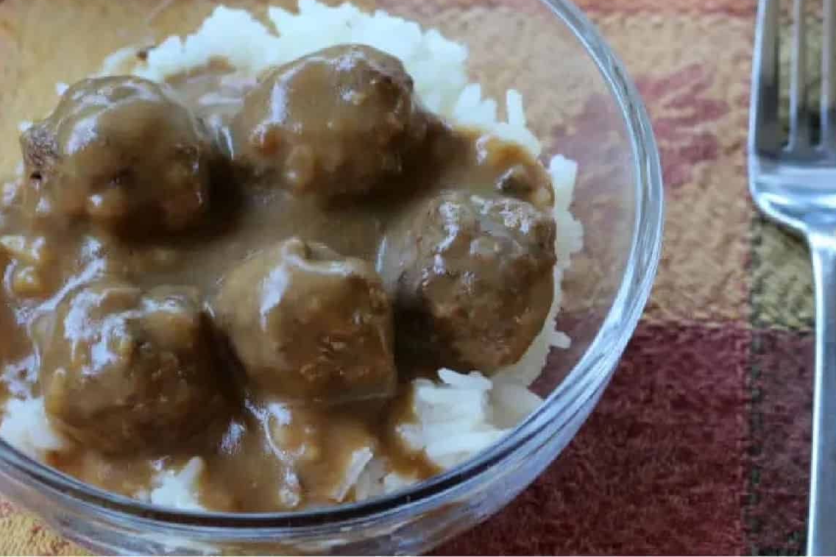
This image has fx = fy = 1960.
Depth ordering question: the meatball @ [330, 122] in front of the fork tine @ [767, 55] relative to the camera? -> yes
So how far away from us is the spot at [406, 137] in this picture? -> Roughly 35.6 centimetres from the viewpoint.
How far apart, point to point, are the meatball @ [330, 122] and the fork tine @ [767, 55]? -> ~12.0 centimetres
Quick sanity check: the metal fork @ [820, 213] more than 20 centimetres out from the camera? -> yes
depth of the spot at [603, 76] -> Somewhere near 37.4 centimetres.
